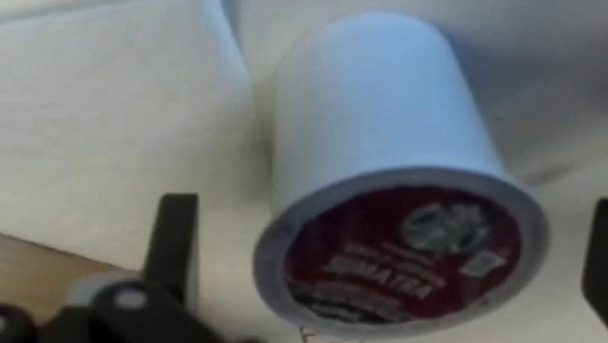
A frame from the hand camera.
[request] Which is the far one, the surface at (559,270) or the coffee pod located at (380,103)?
[reply] The surface at (559,270)
[request] So how far away from us is the surface at (277,305) in this picture? Measure in centimetres.
[reply] ~14.7 centimeters
[request] Quick one: depth of the surface at (569,148)? Measure in centimetres.
[reply] ~19.1 centimeters
